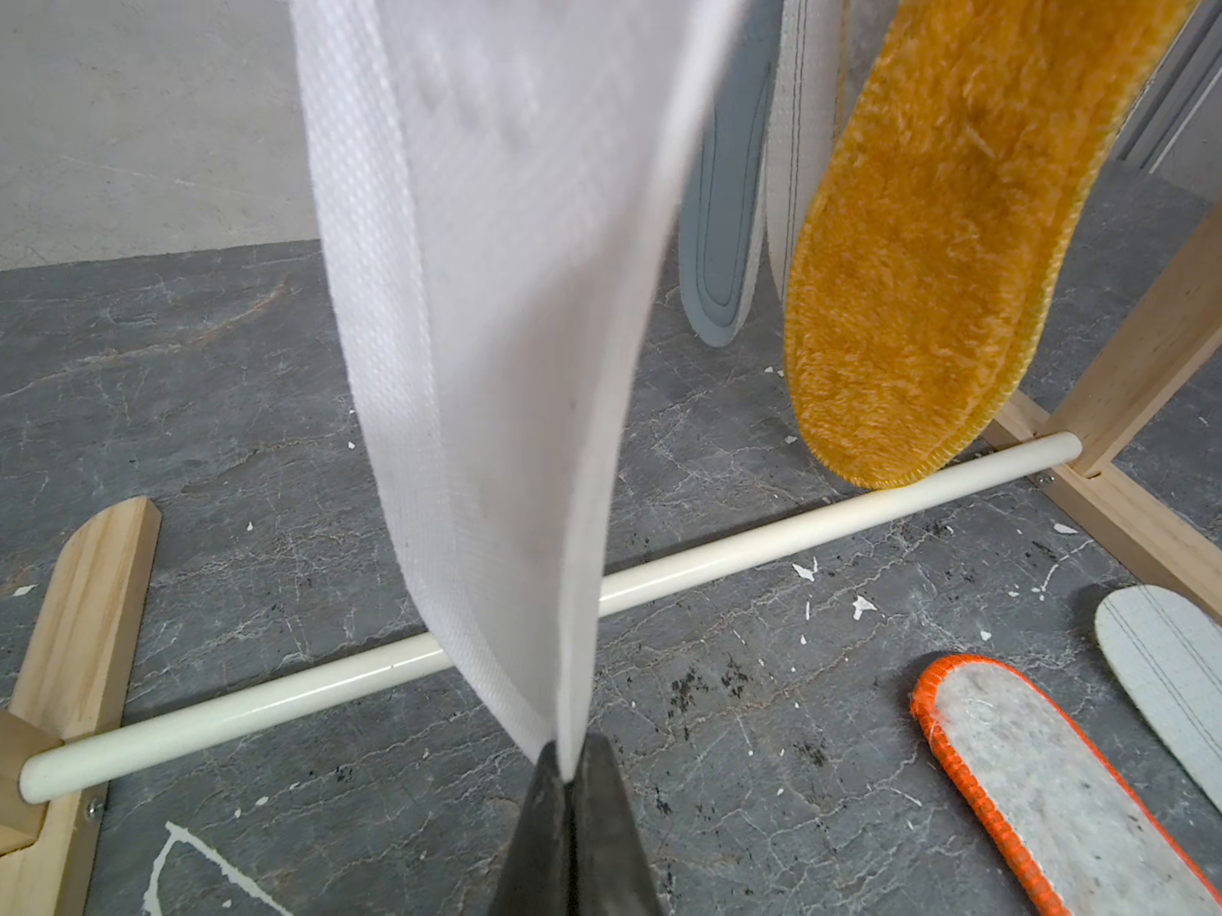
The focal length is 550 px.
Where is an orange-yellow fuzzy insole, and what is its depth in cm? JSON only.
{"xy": [1001, 90], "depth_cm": 13.6}
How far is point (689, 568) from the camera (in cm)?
21.0
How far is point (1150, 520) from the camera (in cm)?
23.8
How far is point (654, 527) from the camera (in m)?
0.25
